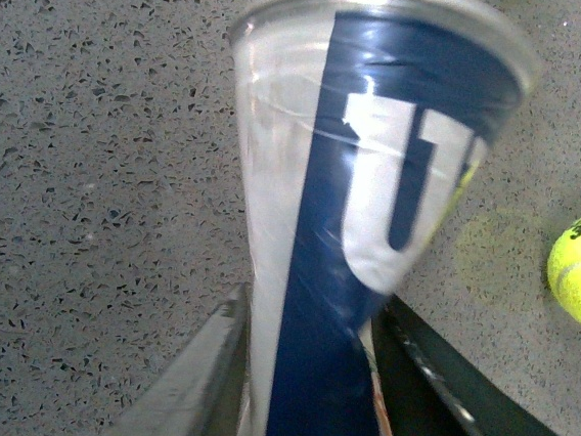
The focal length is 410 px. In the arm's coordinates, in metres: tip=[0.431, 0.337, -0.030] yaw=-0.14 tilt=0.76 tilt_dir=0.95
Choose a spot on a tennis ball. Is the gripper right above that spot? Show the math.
Tennis ball: pixel (572, 258)
Going straight down, the gripper lands at: (301, 295)
Gap right in the picture ~ 0.172 m
Gap up in the picture ~ 0.012 m
Picture right, in the arm's axes = (cos(yaw), sin(yaw)) = (cos(-0.14), sin(-0.14)) = (0.990, -0.140)
Picture up, in the arm's axes = (-sin(yaw), cos(yaw)) = (0.140, 0.990)
Move = gap right * picture right + gap up * picture up = 0.172 * (0.990, -0.140) + 0.012 * (0.140, 0.990) = (0.172, -0.012) m
New position = tip + move = (0.431, 0.337) + (0.172, -0.012) = (0.603, 0.325) m
Distance to move = sqrt(0.172**2 + (-0.012)**2) = 0.172 m
Lined up (within 0.02 m)? 0.172 >= 0.02, so no
